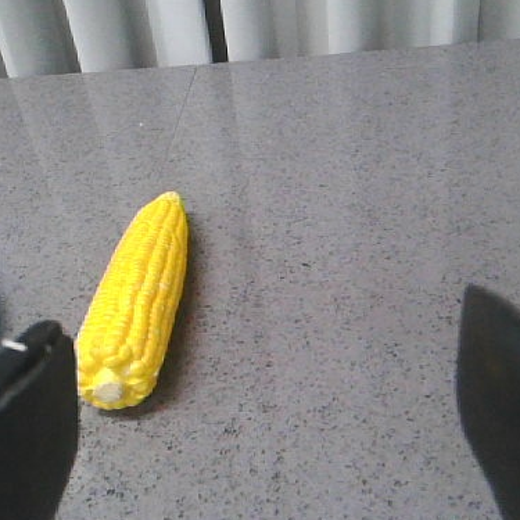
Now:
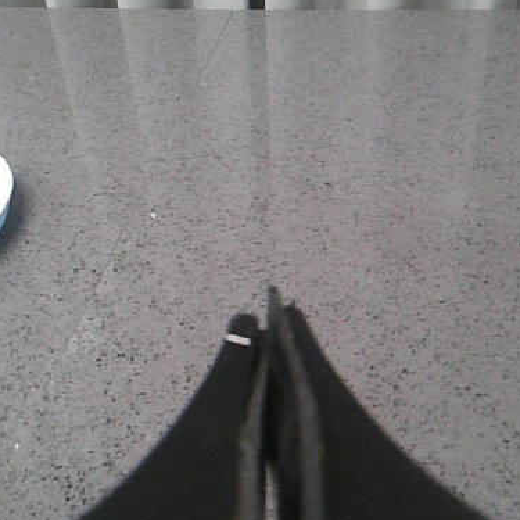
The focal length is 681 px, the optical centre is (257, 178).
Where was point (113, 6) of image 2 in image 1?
[75, 70]
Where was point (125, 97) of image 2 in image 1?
[95, 179]
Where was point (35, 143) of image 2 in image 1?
[7, 242]
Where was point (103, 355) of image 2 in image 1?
[92, 494]
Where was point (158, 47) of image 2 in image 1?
[125, 116]
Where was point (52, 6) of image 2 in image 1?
[13, 76]
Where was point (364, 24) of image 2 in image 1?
[328, 71]
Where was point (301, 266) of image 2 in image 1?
[286, 367]
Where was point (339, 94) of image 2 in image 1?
[309, 157]
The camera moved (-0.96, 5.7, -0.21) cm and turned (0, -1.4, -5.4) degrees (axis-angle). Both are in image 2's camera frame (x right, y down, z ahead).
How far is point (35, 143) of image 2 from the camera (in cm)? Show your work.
In image 1: (7, 242)
Lens distortion: small
Without the rotation = (7, 242) rotated by (0, 1.4, 5.4) degrees = (21, 219)
Disparity in y = 219 - 143 = 76 px
Pixels from centre = 219 - 178 = 41 px
Depth = (focal length * move down - pixels from centre * move ahead) / disparity = (681 * 5.7 - 41 * (-0.21)) / 76 = (3881.7 - (-8.61)) / 76 = 3890.31 / 76 = 51.2 cm
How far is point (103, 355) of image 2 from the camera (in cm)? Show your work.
In image 1: (92, 494)
Lens distortion: small
Without the rotation = (92, 494) rotated by (0, 1.4, 5.4) degrees = (81, 476)
Disparity in y = 476 - 355 = 121 px
Pixels from centre = 476 - 178 = 298 px
Depth = (focal length * move down - pixels from centre * move ahead) / disparity = (681 * 5.7 - 298 * (-0.21)) / 121 = (3881.7 - (-62.58)) / 121 = 3944.28 / 121 = 32.6 cm
